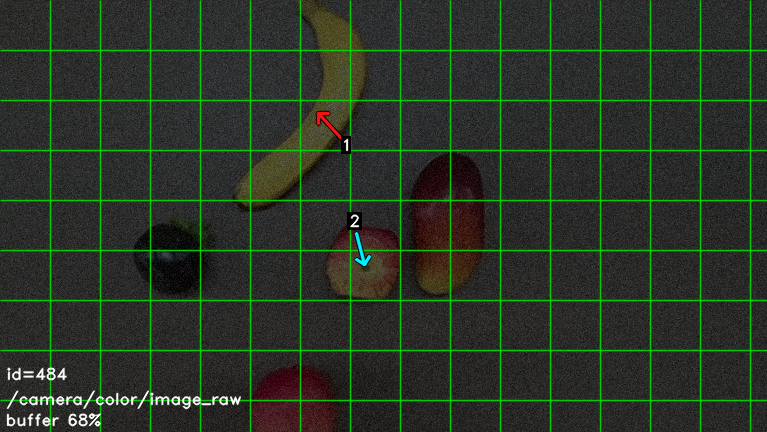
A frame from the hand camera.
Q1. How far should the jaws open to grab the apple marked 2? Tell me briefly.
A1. Just about 60 millimetres.

